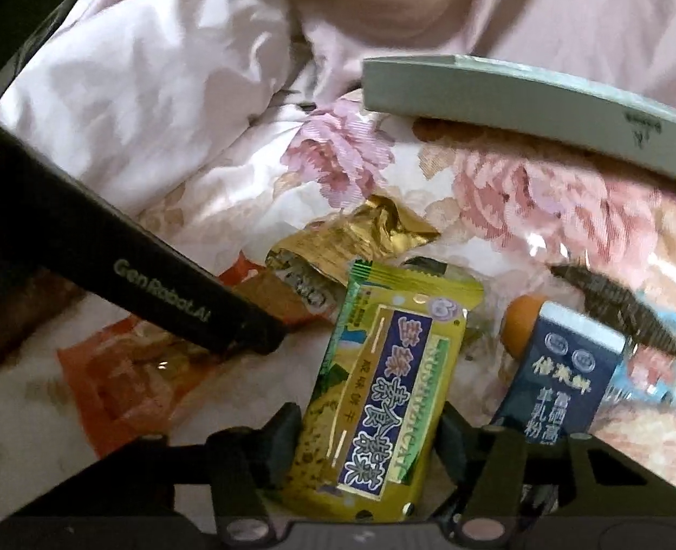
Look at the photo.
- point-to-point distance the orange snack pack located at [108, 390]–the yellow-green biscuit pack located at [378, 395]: 12.4 centimeters
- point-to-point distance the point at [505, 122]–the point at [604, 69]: 34.7 centimeters
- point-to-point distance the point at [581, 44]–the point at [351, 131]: 36.5 centimeters
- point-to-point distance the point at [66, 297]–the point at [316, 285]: 16.0 centimeters
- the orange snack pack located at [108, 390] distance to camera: 15.3 centimeters
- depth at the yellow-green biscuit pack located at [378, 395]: 11.0 centimeters
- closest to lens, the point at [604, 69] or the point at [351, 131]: the point at [351, 131]
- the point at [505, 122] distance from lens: 19.6 centimeters
